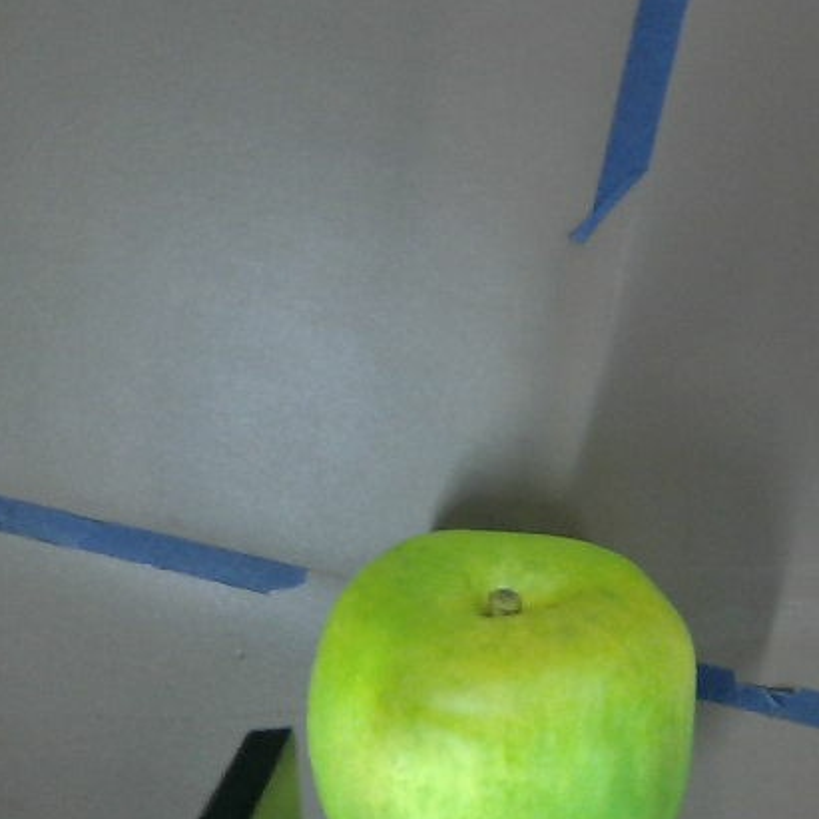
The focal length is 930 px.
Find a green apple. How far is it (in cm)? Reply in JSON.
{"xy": [503, 710], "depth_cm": 16.3}
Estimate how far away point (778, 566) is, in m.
0.219
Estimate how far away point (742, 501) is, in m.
0.216
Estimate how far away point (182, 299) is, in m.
0.220
